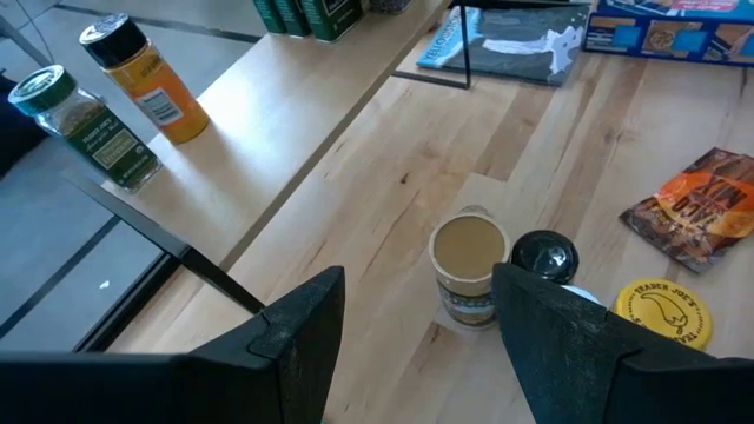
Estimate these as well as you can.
(1) how far do the fingers have to go forward to get to the tan-lidded jar at <468, 270>
Solution: 0.143 m
(2) How far do I need to slide sideways to line up with the tan-lidded jar at <468, 270>?
Solution: 0.052 m right
